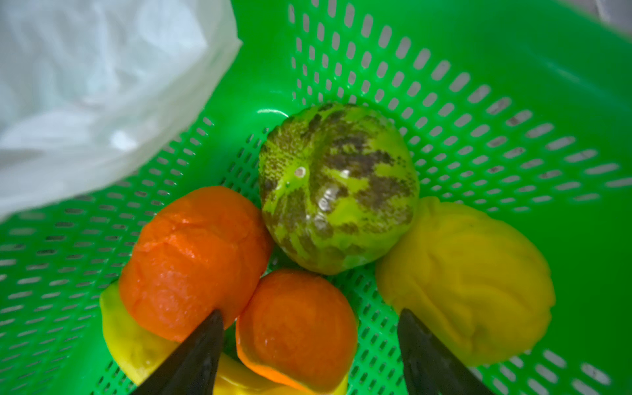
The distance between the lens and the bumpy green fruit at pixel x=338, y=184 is 8.0 centimetres.
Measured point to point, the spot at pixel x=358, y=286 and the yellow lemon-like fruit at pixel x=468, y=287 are 7.2 centimetres apart.
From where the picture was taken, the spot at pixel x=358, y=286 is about 14.6 centimetres away.
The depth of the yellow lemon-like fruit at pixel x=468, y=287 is 8.5 centimetres.
